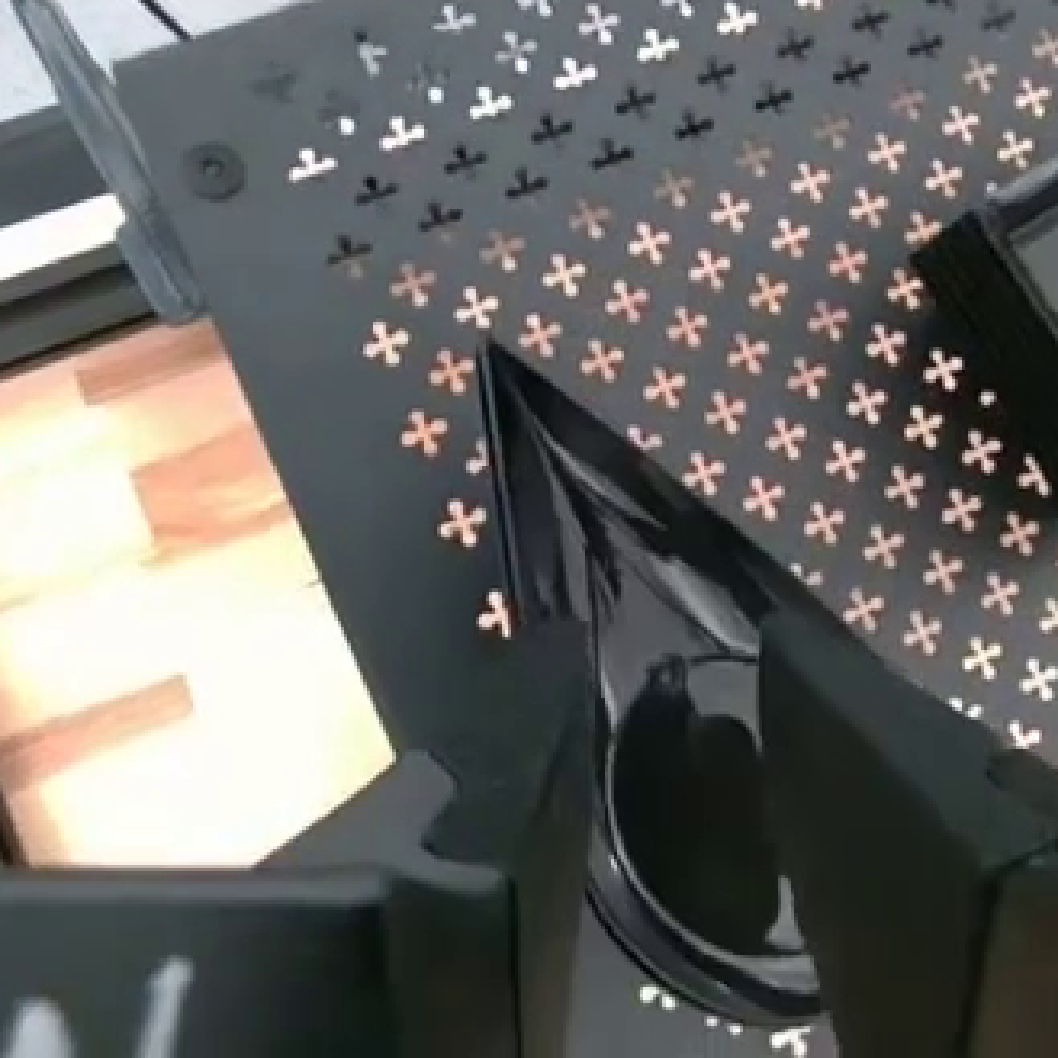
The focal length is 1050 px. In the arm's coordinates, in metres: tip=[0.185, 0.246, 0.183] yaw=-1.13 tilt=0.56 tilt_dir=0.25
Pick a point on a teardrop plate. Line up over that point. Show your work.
Teardrop plate: at (586, 545)
Spot straight below the gripper: (606, 681)
Error right in the image ~ -0.004 m
Error up in the image ~ 0.020 m
Image right, in the arm's axes = (cos(yaw), sin(yaw)) = (cos(-1.13), sin(-1.13)) = (0.427, -0.904)
Image up, in the arm's axes = (-sin(yaw), cos(yaw)) = (0.904, 0.427)
Move = error right * image right + error up * image up = -0.004 * (0.427, -0.904) + 0.020 * (0.904, 0.427) = (0.016, 0.012) m
New position = tip + move = (0.185, 0.246) + (0.016, 0.012) = (0.201, 0.258) m
Distance to move = sqrt(0.016**2 + 0.012**2) = 0.02000 m
Lined up before the move (within 0.02 m)? 0.02000 >= 0.02, so no
